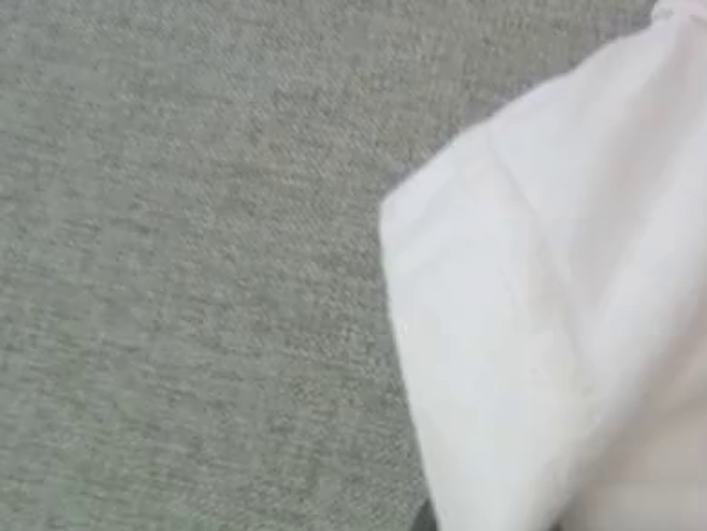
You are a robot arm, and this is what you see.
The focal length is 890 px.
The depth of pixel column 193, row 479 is twelve centimetres.
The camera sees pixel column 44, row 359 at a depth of thirteen centimetres.
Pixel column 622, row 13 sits fourteen centimetres from the camera.
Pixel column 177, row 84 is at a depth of fifteen centimetres.
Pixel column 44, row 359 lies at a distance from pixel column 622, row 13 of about ten centimetres.
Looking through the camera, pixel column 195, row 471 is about twelve centimetres away.
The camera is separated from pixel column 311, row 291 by thirteen centimetres.
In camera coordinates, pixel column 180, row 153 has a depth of fourteen centimetres.
